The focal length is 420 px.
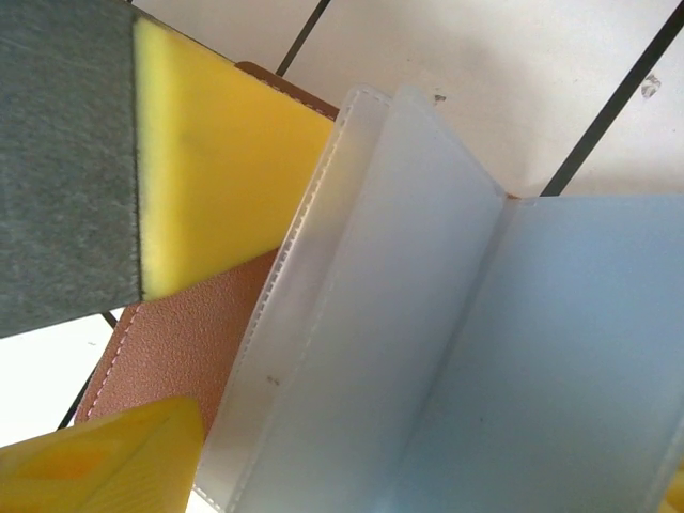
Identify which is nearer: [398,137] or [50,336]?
[398,137]

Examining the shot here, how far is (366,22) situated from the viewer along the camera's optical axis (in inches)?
5.44

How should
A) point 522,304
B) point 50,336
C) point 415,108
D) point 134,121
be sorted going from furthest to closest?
point 50,336 > point 522,304 > point 415,108 > point 134,121

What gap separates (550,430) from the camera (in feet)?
0.233

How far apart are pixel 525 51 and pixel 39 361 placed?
219mm

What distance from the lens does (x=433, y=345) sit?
0.093 m

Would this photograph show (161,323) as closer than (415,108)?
No

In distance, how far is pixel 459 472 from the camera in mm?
88

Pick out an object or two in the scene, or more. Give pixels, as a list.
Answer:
- card holder (171, 353)

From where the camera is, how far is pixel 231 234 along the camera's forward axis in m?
0.060

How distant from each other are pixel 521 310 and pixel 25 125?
9.5 centimetres

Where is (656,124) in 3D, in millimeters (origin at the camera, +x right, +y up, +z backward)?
(76, 33, -101)

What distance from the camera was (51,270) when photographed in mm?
56

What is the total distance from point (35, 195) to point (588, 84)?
0.122 metres

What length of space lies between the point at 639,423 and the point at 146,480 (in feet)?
0.272

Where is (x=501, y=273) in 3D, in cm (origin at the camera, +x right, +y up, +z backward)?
(3.8, -0.3, -10.1)

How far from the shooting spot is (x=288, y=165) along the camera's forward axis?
0.203ft

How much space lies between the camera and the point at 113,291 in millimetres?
57
